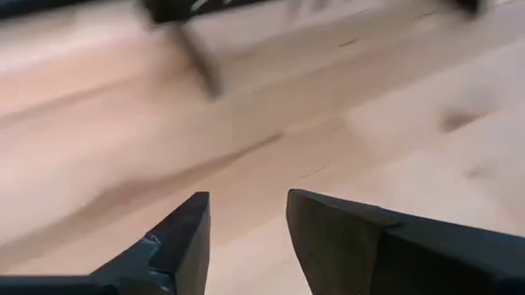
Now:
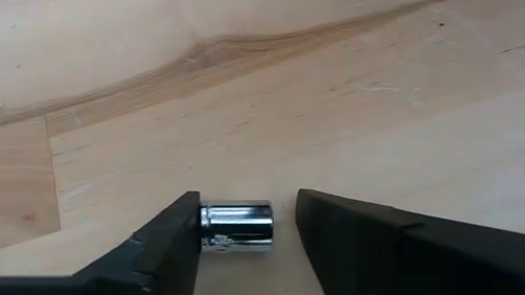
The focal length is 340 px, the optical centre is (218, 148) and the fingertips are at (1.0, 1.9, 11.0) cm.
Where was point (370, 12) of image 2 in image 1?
[221, 157]
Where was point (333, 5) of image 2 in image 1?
[197, 151]
